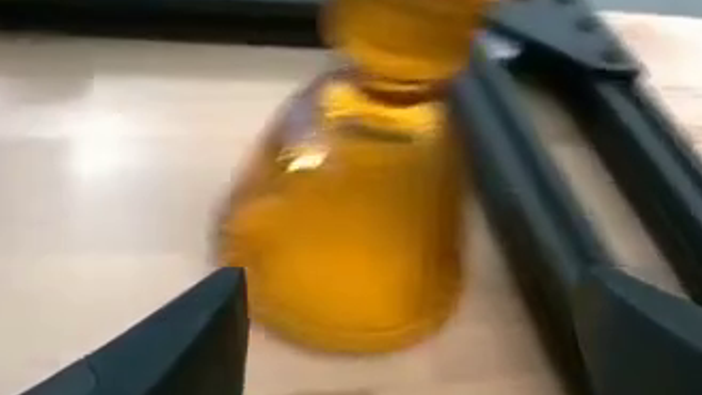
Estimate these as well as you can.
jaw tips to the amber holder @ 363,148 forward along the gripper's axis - 49 mm
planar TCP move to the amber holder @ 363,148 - Left 11 mm, up 9 mm
